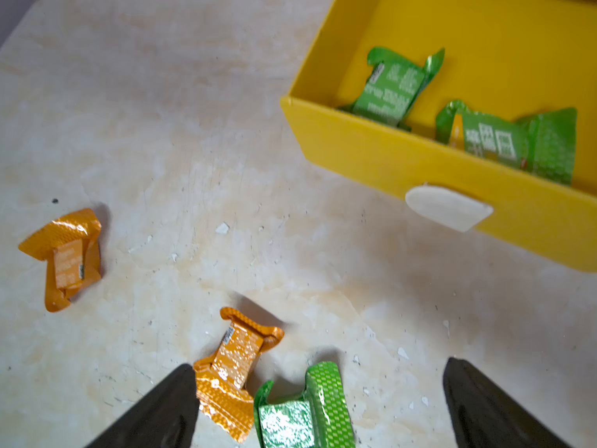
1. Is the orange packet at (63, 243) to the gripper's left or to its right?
left
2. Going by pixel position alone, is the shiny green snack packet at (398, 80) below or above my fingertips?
above
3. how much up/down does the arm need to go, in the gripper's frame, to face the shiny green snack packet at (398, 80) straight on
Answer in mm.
up by 90 mm
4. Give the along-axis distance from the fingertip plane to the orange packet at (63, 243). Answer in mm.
163 mm
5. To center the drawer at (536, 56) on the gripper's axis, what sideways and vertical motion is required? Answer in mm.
right by 142 mm; up by 104 mm
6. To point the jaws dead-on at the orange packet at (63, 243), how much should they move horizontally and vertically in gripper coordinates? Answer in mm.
left by 261 mm; down by 45 mm
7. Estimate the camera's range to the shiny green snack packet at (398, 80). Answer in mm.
170 mm
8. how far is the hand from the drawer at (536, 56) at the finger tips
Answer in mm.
227 mm
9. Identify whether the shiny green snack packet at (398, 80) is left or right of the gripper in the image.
right
